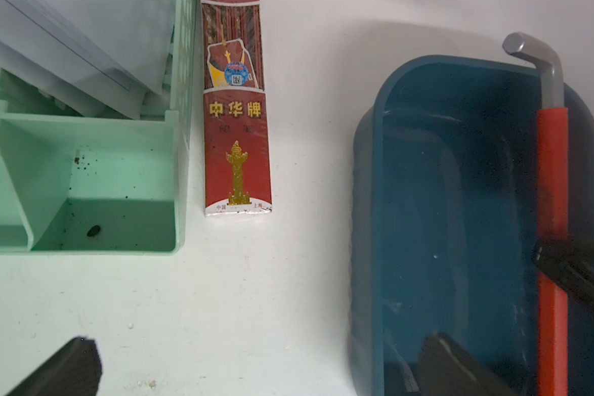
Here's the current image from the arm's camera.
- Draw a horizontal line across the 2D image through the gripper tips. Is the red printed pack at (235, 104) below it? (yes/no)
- No.
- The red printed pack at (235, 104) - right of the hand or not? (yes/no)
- no
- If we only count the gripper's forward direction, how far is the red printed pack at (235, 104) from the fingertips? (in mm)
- In the gripper's forward direction, the gap from the tips to the red printed pack at (235, 104) measures 181 mm.
